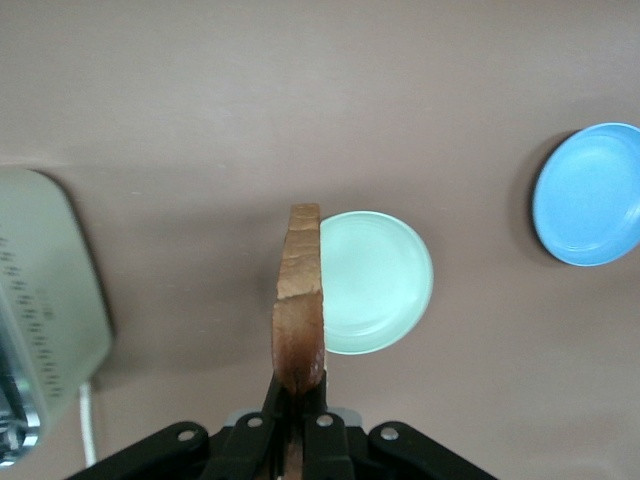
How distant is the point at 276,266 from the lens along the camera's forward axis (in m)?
0.510

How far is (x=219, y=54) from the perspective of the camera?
1.438ft

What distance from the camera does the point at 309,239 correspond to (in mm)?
178

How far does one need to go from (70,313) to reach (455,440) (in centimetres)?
58.2

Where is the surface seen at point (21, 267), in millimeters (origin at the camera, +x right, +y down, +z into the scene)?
(-258, 20, 328)

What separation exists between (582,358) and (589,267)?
6.16 inches

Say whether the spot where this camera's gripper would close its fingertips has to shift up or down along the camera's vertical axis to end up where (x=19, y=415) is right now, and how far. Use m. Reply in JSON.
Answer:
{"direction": "down", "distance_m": 0.081}

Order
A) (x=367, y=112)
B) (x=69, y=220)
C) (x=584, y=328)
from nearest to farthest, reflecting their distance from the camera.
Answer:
(x=69, y=220) → (x=367, y=112) → (x=584, y=328)

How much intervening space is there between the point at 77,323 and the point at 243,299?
0.620 feet

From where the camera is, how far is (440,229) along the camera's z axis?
0.531m

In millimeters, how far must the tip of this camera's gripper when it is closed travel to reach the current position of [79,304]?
349

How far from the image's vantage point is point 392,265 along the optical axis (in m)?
0.527

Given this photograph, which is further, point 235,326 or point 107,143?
point 235,326

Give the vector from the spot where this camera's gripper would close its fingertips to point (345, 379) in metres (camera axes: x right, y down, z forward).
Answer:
(0.043, 0.136, 0.403)

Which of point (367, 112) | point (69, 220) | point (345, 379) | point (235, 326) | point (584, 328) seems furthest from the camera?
point (584, 328)

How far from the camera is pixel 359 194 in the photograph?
0.503m

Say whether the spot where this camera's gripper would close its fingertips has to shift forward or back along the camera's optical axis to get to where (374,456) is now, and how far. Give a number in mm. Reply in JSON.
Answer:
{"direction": "back", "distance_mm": 58}

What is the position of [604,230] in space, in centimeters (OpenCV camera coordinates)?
(41.1, -2.0, 56.1)

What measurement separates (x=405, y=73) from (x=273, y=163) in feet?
0.644

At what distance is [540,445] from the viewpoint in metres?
0.654

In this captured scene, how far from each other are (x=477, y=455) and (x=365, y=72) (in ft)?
2.035

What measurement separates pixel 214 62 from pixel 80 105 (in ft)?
0.515

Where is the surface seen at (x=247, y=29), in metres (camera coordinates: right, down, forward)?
(-0.086, -0.244, 0.436)

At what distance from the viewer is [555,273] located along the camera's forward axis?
57.5 centimetres

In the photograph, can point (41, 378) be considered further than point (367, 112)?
No

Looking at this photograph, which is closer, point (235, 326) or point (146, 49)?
point (146, 49)

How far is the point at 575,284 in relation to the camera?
0.584 m
